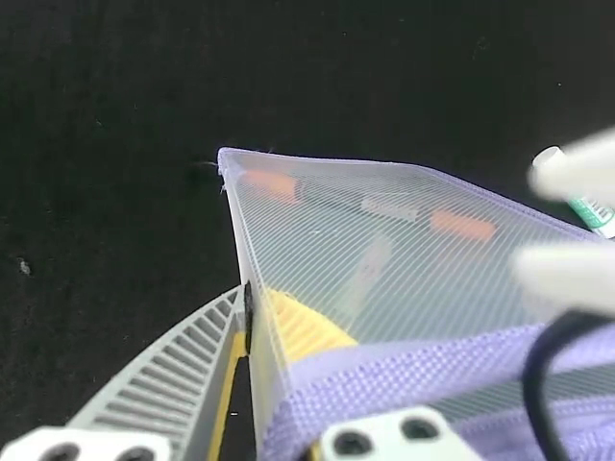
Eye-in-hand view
> how much farther is the spot at (x=252, y=163) compared to the spot at (x=366, y=368)
I need it in centimetres. Leave out the unit.
18.2
> Checking: how far is the spot at (x=299, y=325) from my camera right now (centimetres)? Leave out the unit.
11.2
> Estimate the camera's range to the spot at (x=602, y=80). I need it in centimetres. Leave out the unit.
35.6
> So how far away from us is the spot at (x=190, y=135) in this picture (centimetres)? Leave out the unit.
27.6
> what depth is the spot at (x=269, y=130) at
I need it in centimetres. Leave out the unit.
28.8
